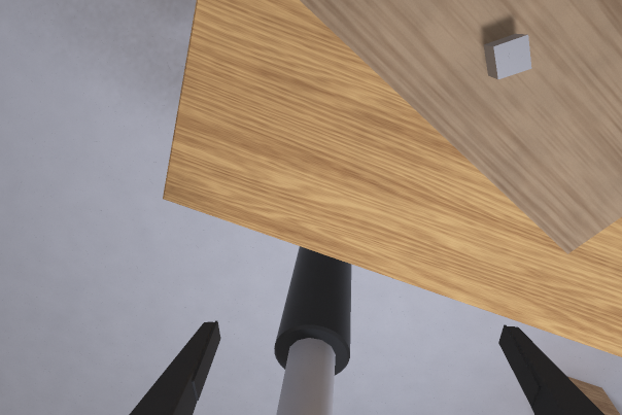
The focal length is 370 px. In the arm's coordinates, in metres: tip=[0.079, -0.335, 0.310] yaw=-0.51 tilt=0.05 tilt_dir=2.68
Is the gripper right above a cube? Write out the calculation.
Cube: at (508, 56)
Spot straight below the gripper: (357, 144)
Gap right in the image ≈ 0.108 m
Gap up in the image ≈ 0.078 m
Image right, in the arm's axes = (cos(yaw), sin(yaw)) = (cos(-0.51), sin(-0.51)) = (0.873, -0.488)
Image up, in the arm's axes = (-sin(yaw), cos(yaw)) = (0.488, 0.873)
Move = gap right × image right + gap up × image up = 0.108 × (0.873, -0.488) + 0.078 × (0.488, 0.873) = (0.132, 0.015) m
Target = tip + move = (0.079, -0.335) + (0.132, 0.015) = (0.211, -0.320) m
Distance to move = √(0.132² + 0.015²) = 0.133 m
Lined up (within 0.02 m)? 0.133 ≥ 0.02, so no
